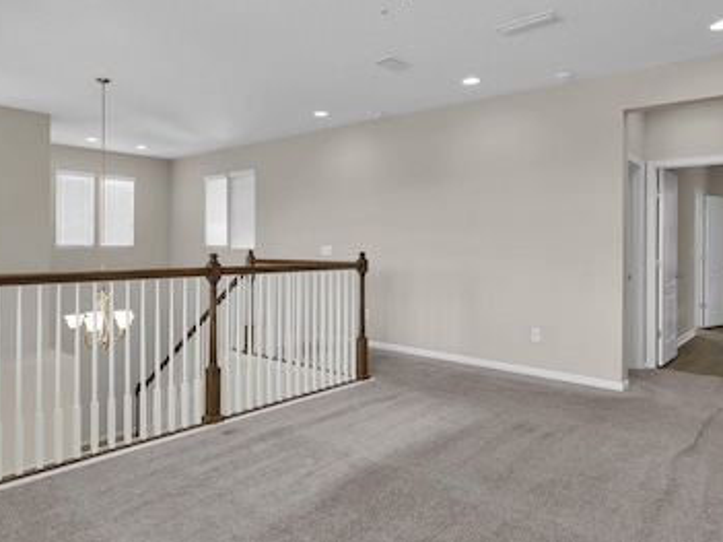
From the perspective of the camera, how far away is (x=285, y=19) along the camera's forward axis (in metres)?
3.48

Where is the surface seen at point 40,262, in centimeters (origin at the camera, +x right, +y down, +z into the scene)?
(-372, -10, 585)

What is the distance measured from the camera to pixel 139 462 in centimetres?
298

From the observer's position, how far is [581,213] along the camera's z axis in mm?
5019

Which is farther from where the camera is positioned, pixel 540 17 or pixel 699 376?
pixel 699 376

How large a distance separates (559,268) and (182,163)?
646 cm

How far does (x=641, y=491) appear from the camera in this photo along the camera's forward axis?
116 inches

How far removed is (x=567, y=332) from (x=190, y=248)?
20.0 feet

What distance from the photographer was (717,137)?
5.19 meters

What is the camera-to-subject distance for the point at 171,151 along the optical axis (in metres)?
8.31

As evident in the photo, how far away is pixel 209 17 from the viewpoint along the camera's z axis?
134 inches

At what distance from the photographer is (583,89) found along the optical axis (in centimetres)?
497

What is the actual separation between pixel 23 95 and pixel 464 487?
17.9 ft

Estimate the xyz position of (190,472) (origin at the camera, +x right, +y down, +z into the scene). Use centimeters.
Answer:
(-94, 108, 290)

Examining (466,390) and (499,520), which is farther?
(466,390)

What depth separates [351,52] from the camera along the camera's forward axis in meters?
4.14

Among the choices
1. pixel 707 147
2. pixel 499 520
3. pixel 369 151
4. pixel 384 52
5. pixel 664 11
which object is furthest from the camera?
pixel 369 151

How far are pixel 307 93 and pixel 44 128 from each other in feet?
10.8

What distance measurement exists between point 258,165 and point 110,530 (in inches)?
241

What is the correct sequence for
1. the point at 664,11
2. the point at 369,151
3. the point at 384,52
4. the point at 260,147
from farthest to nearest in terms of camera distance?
the point at 260,147 > the point at 369,151 > the point at 384,52 > the point at 664,11

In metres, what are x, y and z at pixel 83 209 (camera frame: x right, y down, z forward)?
(-4.41, -0.99, 8.01)

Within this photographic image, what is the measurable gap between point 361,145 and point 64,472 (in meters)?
4.91

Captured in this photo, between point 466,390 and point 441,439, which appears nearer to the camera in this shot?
point 441,439
